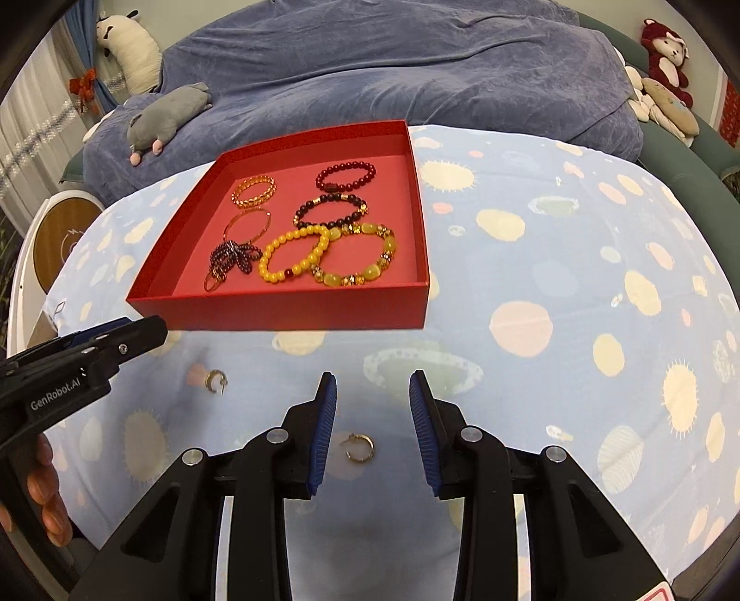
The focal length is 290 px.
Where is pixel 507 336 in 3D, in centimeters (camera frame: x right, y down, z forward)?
(9.2, 1.7, 18.0)

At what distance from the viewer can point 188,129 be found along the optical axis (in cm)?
74.0

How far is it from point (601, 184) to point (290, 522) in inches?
19.20

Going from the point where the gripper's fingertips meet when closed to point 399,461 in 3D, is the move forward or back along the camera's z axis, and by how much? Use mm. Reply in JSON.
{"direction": "forward", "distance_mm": 19}

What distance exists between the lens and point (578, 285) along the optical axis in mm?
192

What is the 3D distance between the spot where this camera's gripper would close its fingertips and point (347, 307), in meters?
0.058

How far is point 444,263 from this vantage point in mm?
219

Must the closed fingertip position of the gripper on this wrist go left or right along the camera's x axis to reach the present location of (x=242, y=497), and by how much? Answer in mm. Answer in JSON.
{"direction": "left", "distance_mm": 32}

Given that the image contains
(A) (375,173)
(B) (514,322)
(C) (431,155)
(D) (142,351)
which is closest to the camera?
(D) (142,351)

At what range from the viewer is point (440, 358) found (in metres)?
0.178

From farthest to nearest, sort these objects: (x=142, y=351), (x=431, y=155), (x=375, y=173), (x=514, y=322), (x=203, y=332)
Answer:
(x=431, y=155)
(x=375, y=173)
(x=203, y=332)
(x=514, y=322)
(x=142, y=351)

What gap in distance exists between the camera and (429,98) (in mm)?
632

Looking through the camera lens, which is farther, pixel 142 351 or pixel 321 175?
pixel 321 175

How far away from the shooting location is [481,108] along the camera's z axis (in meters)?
0.627

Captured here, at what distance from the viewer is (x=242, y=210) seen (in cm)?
29.6

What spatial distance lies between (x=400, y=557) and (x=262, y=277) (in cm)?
22.9

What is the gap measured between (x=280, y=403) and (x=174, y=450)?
101mm

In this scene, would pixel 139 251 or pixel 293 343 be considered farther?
pixel 139 251

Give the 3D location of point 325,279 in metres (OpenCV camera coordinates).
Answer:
(-0.035, -0.024, 0.215)

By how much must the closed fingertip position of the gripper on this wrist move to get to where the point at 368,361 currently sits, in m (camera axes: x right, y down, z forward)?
(-0.003, -0.004, 0.054)

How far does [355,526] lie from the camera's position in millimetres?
129

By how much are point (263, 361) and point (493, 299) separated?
17.1 cm

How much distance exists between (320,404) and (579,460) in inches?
6.43

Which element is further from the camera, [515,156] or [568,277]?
[515,156]

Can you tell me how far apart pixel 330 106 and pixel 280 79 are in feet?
1.637

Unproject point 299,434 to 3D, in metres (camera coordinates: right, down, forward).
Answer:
(-0.023, 0.039, 0.082)

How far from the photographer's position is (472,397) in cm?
16.2
